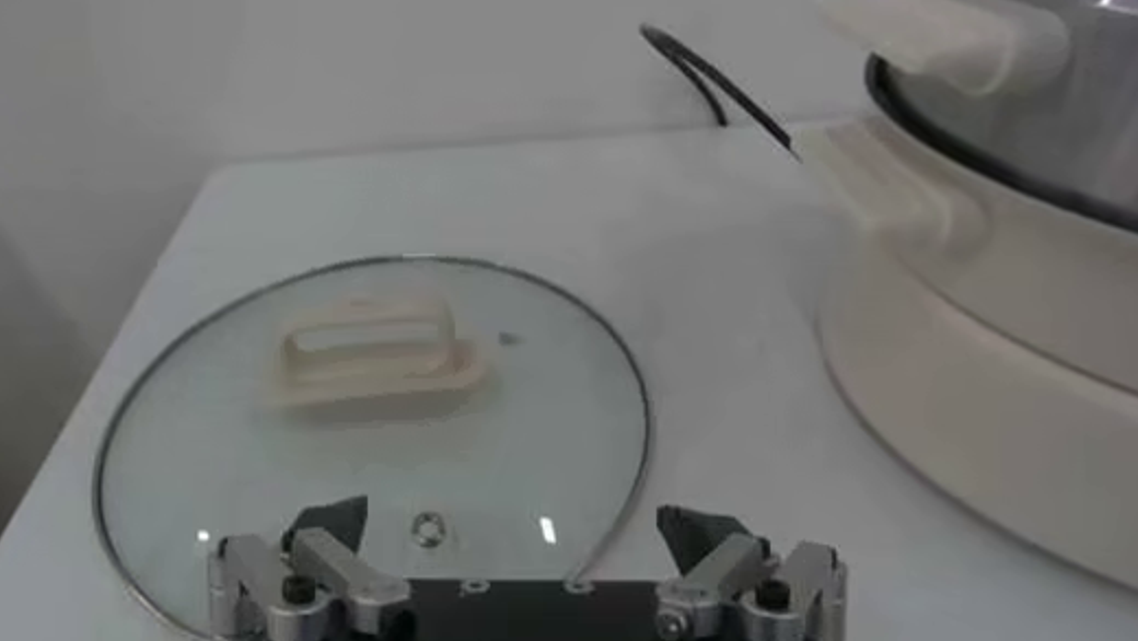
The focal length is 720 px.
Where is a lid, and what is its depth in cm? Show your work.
Position in the image: (416, 381)
Edge pixels: (95, 480), (643, 389)
Size in the image = sqrt((643 - 95)^2 + (480 - 389)^2) = 556 px
True size: about 28.2 cm
Distance from the camera = focal length * true size / size in the image = 720 * 28.2 / 556 = 36.5 cm
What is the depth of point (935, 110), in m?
0.274
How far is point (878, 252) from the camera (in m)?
0.326
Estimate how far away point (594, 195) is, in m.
0.548
